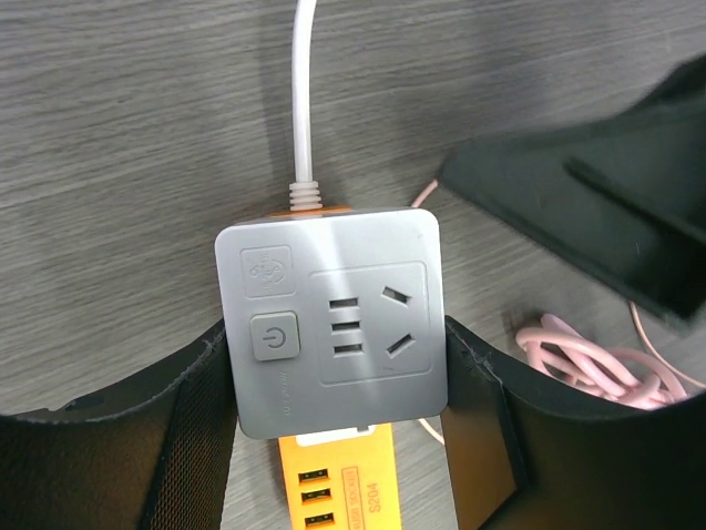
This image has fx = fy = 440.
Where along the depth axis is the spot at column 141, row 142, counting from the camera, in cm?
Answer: Its depth is about 17.6 cm.
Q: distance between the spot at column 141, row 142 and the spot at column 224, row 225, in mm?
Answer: roughly 47 mm
